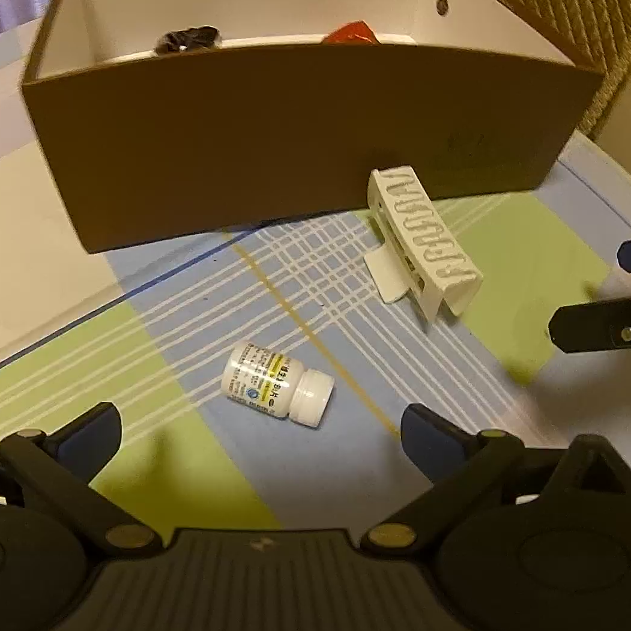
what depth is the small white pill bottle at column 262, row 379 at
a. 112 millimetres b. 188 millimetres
b
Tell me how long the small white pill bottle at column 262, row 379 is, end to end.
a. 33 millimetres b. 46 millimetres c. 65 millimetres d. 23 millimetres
b
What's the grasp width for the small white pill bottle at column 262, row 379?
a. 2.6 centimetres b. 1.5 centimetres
a
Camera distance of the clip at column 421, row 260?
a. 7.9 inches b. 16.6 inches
a
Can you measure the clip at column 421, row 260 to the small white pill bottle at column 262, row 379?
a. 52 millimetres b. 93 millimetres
b
